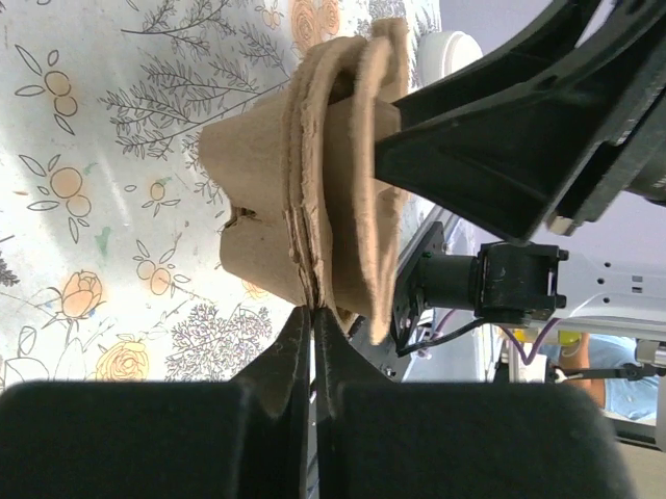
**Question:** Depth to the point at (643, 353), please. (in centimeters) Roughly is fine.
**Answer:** 96 centimeters

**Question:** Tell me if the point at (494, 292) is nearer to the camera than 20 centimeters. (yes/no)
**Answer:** no

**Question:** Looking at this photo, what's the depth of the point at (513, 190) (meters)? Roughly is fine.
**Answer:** 0.19 meters

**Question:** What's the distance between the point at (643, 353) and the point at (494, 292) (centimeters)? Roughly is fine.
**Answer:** 73 centimeters

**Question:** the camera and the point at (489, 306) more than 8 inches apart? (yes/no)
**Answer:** yes

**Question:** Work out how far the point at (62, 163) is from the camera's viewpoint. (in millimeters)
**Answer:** 166 millimeters

